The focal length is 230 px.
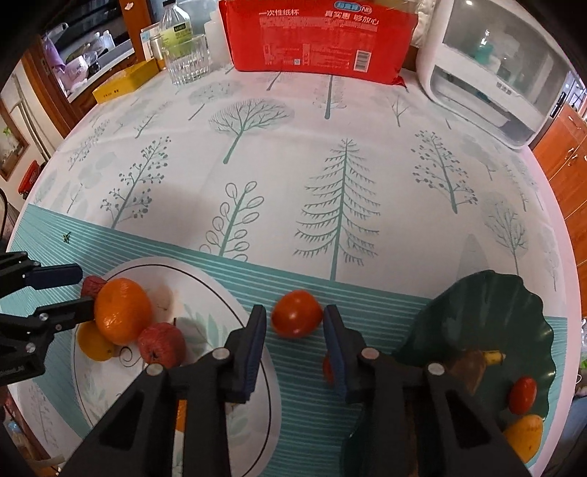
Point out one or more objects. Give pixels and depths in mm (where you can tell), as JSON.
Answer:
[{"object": "yellow fruit", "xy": [94, 343]}, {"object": "red package", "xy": [315, 37]}, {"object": "white plate", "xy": [205, 299], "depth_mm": 143}, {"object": "yellow box", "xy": [124, 80]}, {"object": "dark green leaf-shaped dish", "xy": [488, 316]}, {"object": "white appliance", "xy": [488, 69]}]

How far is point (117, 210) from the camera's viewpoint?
17.3 cm

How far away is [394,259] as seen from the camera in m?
0.154

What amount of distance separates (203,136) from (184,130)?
3.7 cm

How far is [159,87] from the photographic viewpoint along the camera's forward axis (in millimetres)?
289

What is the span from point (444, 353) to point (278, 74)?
404mm

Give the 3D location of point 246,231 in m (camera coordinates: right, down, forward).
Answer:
(-0.035, -0.015, 0.163)

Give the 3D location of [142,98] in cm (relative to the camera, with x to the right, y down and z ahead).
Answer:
(-29.2, -29.6, 27.8)

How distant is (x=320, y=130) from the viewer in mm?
209

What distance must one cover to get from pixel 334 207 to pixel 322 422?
155mm

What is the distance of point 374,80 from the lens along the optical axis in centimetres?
26.8

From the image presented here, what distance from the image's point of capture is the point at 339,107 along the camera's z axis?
0.754ft

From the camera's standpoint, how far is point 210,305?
0.463 feet

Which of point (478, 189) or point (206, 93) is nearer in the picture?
point (478, 189)

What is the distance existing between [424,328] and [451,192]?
15.1 cm

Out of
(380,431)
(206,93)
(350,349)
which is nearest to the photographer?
(380,431)

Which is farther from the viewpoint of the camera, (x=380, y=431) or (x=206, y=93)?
(x=206, y=93)

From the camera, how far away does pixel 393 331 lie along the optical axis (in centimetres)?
13.4
